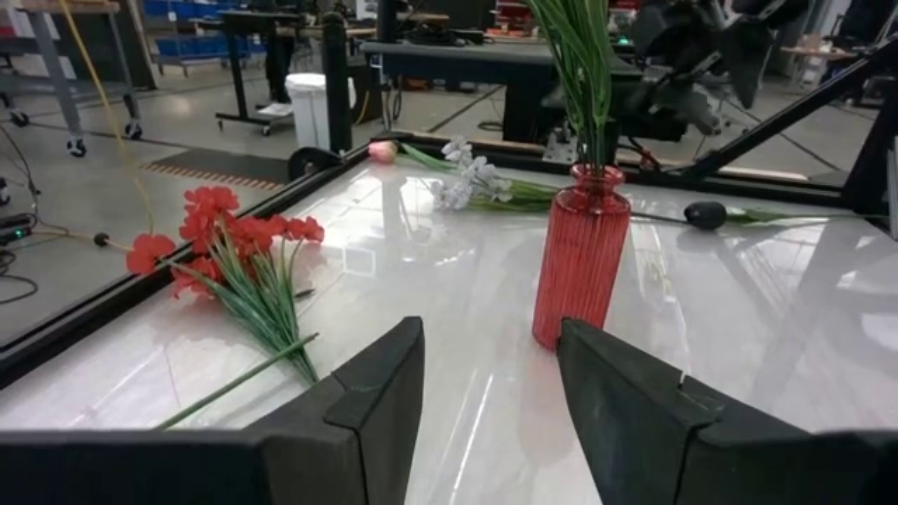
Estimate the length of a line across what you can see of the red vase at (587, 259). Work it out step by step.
Actual span ~ 5.1 cm
Edges: (545, 252), (618, 264)
Span in the image = sqrt((618 - 545)**2 + (264 - 252)**2) = 74 px
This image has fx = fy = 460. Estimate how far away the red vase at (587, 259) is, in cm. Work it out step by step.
Distance = focal length * actual span / span in the image = 460 * 5.1 / 74 = 31.7 cm
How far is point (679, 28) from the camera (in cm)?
46.5
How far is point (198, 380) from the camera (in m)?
0.30
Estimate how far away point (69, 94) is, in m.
3.42
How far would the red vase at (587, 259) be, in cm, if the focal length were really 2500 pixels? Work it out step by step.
Distance = focal length * actual span / span in the image = 2500 * 5.1 / 74 = 172.3 cm
